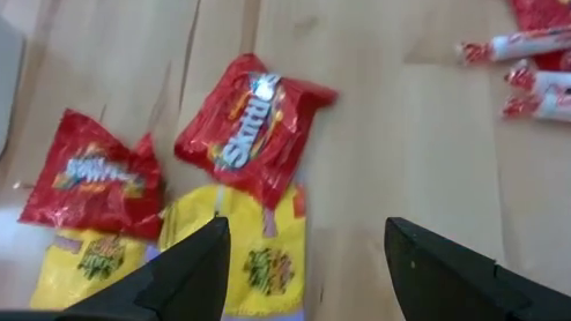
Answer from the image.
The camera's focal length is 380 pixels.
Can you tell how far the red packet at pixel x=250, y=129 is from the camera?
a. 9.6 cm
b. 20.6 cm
b
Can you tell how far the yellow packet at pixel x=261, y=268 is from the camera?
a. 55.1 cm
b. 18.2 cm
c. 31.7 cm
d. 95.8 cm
b
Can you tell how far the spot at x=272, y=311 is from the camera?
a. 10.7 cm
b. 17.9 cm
b
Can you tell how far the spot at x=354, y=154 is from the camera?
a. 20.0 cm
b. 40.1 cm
a
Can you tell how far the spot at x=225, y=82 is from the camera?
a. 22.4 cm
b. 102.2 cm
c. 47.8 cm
a
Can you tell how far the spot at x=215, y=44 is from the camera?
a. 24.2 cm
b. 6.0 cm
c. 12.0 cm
a
